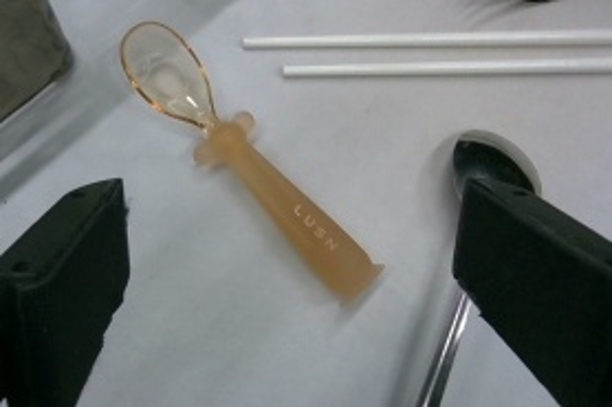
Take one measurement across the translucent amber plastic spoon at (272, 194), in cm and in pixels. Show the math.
Real size ≈ 13.9 cm
Edge pixels: (130, 32), (360, 293)
Apparent size = sqrt((360 - 130)^2 + (293 - 32)^2) = 348 px
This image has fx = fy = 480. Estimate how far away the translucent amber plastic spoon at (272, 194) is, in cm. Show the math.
Distance = focal length * real size / apparent size = 480 * 13.9 / 348 = 19.2 cm
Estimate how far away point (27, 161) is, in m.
0.181
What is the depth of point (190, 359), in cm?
16.3
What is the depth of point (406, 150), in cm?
19.3
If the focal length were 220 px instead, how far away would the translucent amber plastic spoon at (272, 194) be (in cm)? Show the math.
Distance = focal length * real size / apparent size = 220 * 13.9 / 348 = 8.8 cm
